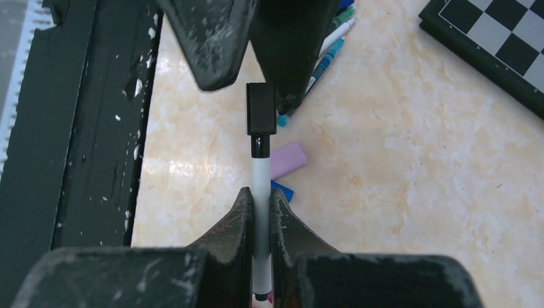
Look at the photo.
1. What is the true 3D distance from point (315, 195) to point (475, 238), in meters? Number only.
0.165
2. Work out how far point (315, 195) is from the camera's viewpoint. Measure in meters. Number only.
0.270
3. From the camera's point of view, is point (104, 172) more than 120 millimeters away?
yes
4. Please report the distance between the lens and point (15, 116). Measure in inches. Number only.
10.2
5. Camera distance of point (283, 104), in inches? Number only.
5.7
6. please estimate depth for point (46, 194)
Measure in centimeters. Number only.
25.0
